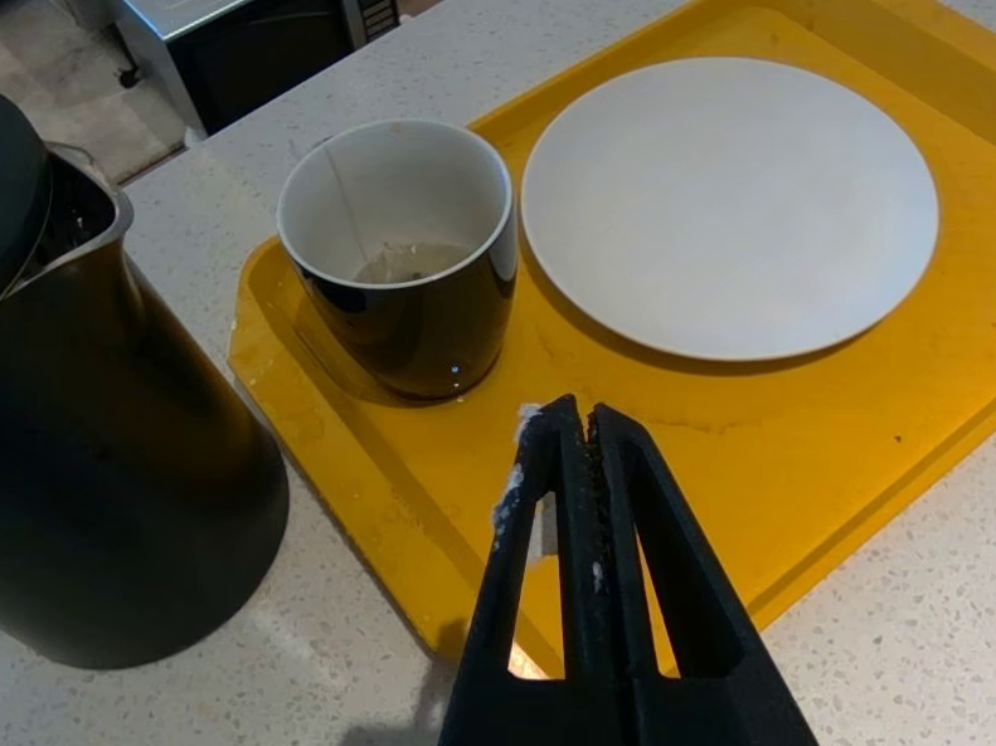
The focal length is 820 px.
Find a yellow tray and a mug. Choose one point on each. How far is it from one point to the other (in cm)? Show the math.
Yellow tray: at (806, 442), depth ≈ 35.6 cm
Mug: at (398, 190), depth ≈ 34.2 cm
Offset across the image ≈ 20.5 cm
Depth offset = 35.6 − 34.2 = 1.4 cm
Distance = √(offset across the image² + depth offset²) = √(20.5² + 1.4²) = 20.5 cm
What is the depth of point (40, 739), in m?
0.317
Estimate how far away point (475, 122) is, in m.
0.441
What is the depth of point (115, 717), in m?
0.320
